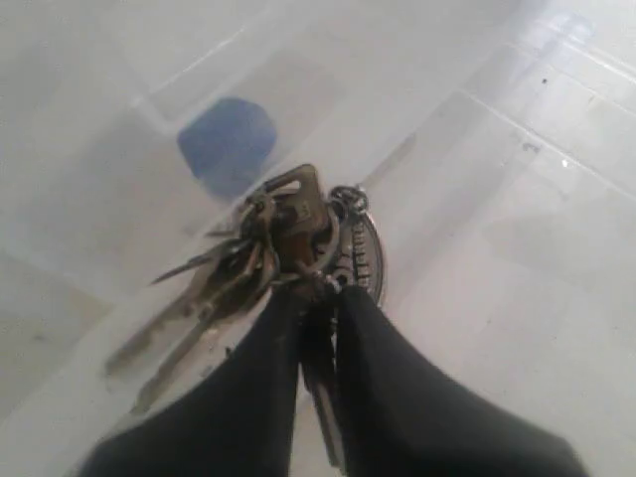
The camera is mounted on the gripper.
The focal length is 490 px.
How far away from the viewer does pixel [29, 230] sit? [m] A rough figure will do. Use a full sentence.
The distance between the lens and pixel [29, 230] is 0.27 m.

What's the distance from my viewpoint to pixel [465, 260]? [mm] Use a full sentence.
In camera coordinates, pixel [465, 260] has a depth of 220 mm.

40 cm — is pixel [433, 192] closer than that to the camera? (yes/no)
yes

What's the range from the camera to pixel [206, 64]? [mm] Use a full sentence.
The distance between the lens and pixel [206, 64] is 298 mm.

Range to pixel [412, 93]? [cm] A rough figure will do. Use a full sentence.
The range from the camera to pixel [412, 93] is 26 cm.

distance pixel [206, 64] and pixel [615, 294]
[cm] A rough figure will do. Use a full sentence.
Between pixel [206, 64] and pixel [615, 294], the distance is 25 cm.

